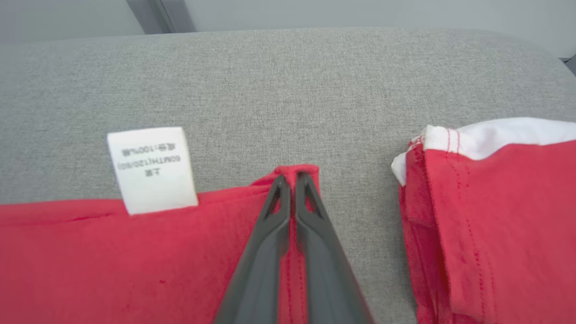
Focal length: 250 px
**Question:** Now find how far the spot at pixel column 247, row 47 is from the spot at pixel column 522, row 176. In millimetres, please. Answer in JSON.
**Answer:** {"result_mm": 210}

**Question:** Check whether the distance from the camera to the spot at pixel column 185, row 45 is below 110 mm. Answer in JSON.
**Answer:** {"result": false}

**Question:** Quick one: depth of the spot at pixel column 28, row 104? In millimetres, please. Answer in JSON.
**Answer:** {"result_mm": 187}

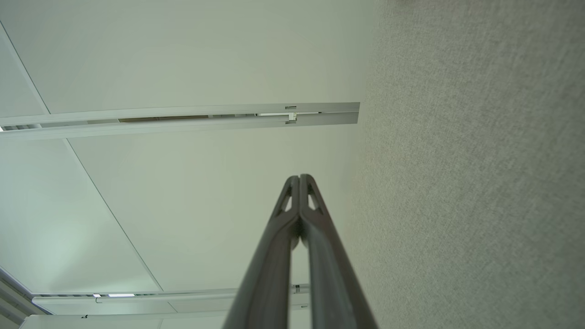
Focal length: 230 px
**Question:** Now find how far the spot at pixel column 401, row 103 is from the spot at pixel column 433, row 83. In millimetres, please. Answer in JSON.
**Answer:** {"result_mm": 54}

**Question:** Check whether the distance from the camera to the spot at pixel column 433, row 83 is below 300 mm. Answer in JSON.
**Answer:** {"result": true}

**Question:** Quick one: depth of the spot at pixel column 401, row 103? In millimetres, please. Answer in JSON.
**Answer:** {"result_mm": 246}

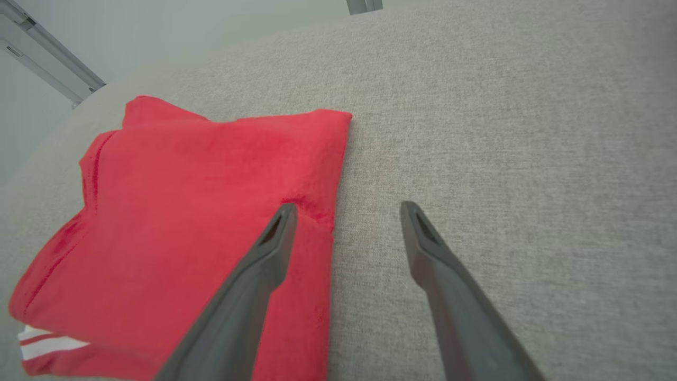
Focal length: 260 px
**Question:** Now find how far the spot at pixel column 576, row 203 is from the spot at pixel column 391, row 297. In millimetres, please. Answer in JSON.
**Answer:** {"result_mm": 96}

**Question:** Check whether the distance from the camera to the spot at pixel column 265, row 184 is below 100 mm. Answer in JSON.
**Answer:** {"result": false}

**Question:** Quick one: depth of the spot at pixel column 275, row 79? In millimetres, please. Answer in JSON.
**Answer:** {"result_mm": 252}

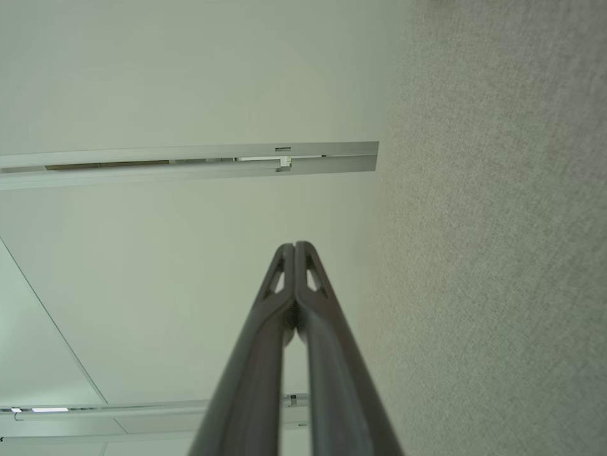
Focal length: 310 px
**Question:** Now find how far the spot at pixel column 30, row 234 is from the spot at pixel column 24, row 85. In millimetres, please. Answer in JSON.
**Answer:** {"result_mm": 404}

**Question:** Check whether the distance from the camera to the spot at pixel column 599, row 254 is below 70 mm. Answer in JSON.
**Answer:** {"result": false}

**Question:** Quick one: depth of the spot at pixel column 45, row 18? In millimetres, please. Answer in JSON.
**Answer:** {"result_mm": 534}

